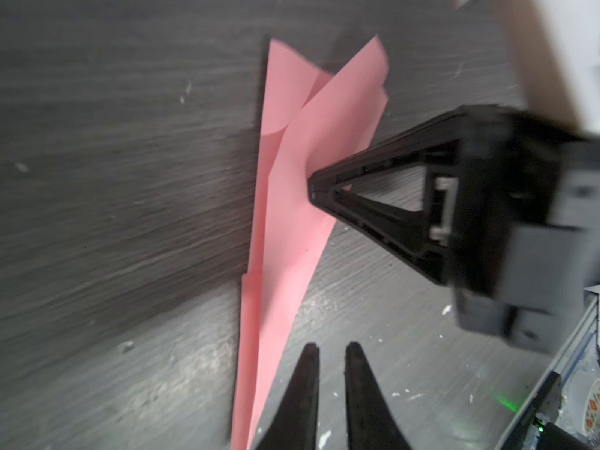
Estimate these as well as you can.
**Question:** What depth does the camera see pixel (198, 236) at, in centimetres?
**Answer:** Roughly 12.1 cm.

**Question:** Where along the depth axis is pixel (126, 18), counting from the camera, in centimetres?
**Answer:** I'd estimate 10.1 cm.

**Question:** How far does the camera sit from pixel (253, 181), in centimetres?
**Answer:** Its depth is about 12.8 cm.

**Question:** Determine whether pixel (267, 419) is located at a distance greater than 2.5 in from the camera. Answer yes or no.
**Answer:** Yes

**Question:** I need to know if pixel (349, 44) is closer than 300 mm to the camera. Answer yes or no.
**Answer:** Yes

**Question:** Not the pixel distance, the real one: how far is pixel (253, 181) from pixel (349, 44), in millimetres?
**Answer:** 93 mm or so.

